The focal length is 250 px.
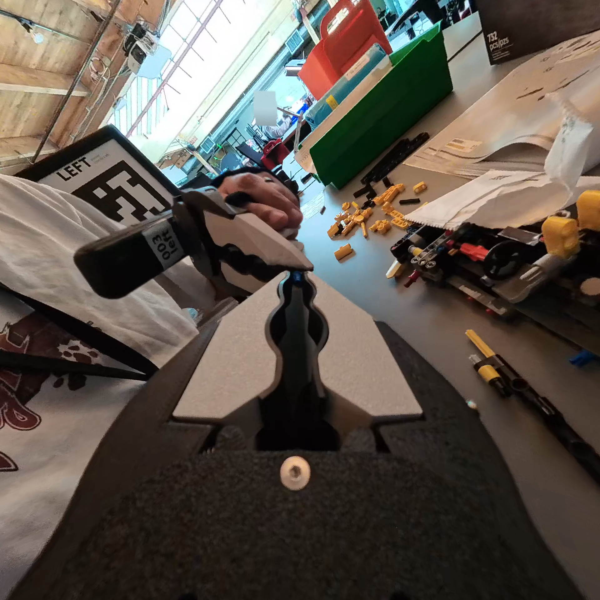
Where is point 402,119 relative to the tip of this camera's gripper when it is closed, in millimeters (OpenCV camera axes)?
(196, -327, 325)

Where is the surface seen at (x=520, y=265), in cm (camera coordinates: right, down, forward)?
(13.0, -2.0, 14.9)

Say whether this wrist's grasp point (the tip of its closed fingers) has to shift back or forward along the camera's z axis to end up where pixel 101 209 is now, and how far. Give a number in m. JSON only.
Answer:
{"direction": "forward", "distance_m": 0.419}

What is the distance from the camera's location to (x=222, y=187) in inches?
9.07

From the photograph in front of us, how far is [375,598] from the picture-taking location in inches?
1.43

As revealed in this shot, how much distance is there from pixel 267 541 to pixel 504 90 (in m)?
0.521

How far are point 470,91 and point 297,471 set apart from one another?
592 millimetres

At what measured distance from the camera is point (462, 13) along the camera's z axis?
106.28 inches

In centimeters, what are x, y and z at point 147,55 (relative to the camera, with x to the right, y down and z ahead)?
(-212.1, -340.4, 350.4)

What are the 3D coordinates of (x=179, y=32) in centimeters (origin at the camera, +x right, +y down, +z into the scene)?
(-202.2, -447.5, 421.4)

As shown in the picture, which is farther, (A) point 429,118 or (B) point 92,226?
(A) point 429,118

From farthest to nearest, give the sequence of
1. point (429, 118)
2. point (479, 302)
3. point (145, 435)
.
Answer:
point (429, 118)
point (479, 302)
point (145, 435)

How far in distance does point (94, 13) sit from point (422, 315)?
5.604 metres

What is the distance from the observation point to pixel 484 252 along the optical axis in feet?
0.521

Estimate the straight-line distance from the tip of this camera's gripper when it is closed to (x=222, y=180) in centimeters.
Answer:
15.2

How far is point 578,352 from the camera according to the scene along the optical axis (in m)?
0.126

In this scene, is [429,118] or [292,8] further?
[292,8]

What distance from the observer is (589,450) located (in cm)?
10.1

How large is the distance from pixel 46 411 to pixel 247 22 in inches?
276.14

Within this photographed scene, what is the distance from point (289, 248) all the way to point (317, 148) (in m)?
0.412

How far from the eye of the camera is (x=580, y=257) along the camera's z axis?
0.115m

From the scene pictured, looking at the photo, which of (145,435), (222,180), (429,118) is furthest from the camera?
(429,118)

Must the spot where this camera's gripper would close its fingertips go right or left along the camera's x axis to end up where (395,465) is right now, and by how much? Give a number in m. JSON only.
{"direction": "right", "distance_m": 0.020}

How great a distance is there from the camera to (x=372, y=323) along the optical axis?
0.310 feet

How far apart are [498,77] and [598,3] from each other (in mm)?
110

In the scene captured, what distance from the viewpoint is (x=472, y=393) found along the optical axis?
0.478 feet
